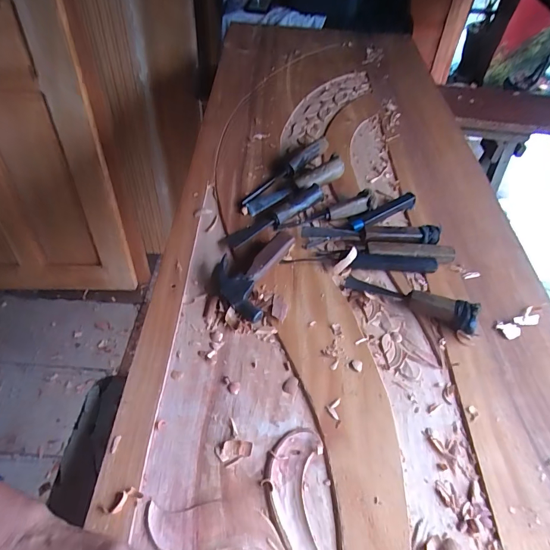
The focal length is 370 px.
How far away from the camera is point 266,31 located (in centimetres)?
101.4

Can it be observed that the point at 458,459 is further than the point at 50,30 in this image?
No

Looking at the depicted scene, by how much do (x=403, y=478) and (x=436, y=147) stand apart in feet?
2.08

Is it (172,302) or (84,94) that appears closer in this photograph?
(172,302)

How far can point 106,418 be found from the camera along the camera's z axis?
0.44 m

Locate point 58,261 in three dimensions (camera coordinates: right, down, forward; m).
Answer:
(-0.848, -0.055, 1.448)

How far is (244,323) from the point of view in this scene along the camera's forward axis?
50.1 cm

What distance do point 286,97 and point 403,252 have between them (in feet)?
1.98

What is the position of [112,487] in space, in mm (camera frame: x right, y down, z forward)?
(-165, 215, 375)

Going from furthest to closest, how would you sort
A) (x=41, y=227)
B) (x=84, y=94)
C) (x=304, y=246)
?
(x=41, y=227), (x=84, y=94), (x=304, y=246)

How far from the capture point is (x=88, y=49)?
1082 mm

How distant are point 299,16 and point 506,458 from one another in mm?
1326

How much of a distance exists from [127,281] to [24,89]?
2.429 feet

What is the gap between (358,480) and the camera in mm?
393

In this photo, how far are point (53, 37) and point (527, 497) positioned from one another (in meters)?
1.35

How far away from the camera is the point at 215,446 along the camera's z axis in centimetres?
40.7

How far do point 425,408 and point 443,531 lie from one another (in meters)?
0.12

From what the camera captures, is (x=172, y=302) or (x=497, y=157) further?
(x=497, y=157)

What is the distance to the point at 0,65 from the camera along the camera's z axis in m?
0.97

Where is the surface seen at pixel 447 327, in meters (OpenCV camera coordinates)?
(0.239, 0.073, 0.513)

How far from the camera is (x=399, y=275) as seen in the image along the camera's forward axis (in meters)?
0.57

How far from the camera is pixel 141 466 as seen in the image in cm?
39.3

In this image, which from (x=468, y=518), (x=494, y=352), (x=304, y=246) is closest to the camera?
(x=468, y=518)
